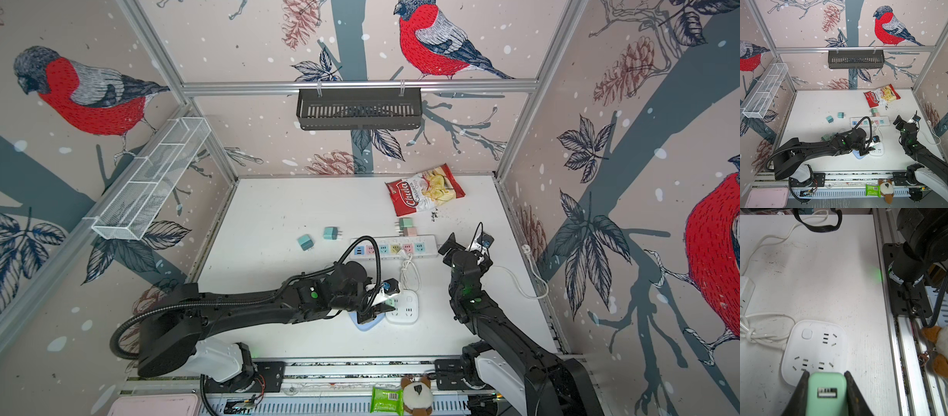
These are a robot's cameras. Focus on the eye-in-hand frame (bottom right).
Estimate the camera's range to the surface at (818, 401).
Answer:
~7.0 cm
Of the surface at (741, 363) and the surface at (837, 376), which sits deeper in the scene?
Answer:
the surface at (741, 363)
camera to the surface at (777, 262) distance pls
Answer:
~29.1 cm
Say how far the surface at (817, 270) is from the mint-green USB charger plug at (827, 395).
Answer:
~27.0 cm
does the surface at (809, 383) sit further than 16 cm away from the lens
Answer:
no
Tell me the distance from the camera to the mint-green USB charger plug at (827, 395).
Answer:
~7.2 cm
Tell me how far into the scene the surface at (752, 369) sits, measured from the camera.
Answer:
~18.5 cm
